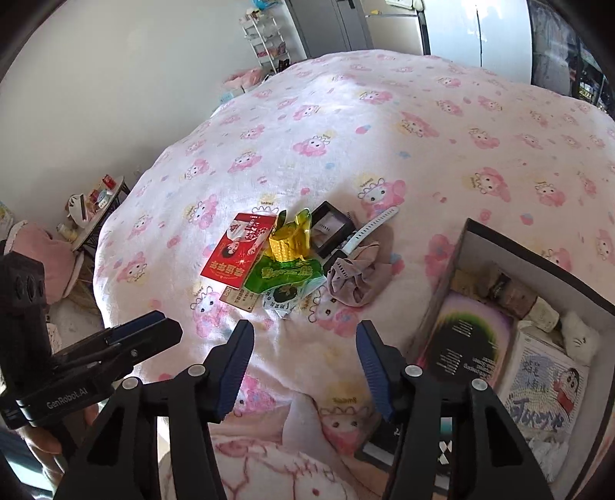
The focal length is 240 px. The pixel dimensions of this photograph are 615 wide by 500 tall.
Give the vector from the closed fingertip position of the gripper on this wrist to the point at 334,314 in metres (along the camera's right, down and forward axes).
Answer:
(0.037, 0.029, 0.163)

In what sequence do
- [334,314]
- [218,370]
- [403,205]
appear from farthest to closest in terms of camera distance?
1. [403,205]
2. [334,314]
3. [218,370]

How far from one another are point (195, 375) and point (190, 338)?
0.305 meters

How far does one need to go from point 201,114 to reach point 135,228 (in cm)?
183.2

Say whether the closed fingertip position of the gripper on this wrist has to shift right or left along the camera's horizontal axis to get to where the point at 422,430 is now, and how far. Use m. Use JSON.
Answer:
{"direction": "right", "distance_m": 0.032}

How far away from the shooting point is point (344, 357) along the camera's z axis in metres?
0.256

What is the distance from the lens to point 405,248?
12.07 inches

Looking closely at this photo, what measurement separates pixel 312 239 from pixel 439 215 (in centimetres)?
20.1

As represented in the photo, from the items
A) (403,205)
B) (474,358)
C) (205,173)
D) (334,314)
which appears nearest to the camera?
(474,358)

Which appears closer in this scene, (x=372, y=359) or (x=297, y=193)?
(x=372, y=359)

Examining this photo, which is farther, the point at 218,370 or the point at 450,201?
the point at 450,201

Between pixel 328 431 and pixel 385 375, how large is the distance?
208mm

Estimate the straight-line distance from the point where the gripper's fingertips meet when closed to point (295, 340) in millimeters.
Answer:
171

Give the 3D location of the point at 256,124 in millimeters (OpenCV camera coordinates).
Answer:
(-148, -425, 631)

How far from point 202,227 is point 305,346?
306 millimetres

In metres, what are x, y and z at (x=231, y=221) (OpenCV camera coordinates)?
(-0.134, -0.077, 0.422)

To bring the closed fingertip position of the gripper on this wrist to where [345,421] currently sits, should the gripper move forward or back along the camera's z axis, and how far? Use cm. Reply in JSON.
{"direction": "forward", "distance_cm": 9.1}

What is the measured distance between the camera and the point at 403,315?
0.870ft

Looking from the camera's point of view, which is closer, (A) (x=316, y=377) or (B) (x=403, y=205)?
(A) (x=316, y=377)

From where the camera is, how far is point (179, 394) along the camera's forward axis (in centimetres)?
6.1

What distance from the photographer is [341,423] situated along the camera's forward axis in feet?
0.722

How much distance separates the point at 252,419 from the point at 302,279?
0.686 feet

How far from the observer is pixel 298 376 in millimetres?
257

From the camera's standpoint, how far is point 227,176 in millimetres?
500

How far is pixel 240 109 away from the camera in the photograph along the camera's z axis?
0.750 m

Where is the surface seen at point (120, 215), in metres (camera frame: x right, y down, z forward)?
(-0.610, -0.158, 0.600)

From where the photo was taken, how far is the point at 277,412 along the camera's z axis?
0.859ft
